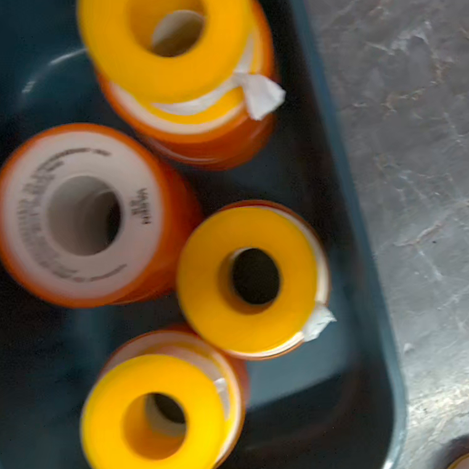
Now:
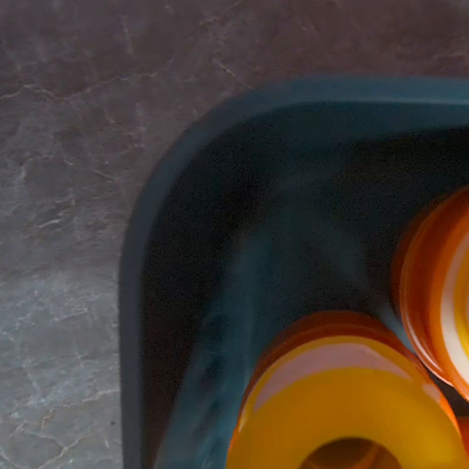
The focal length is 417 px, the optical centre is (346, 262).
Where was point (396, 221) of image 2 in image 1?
hidden
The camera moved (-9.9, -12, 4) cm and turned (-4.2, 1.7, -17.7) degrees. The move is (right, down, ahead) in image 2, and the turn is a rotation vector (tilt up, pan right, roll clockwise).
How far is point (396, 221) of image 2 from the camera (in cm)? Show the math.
Match in image 1: hidden, so can't triangulate
Depth ~ 16.3 cm
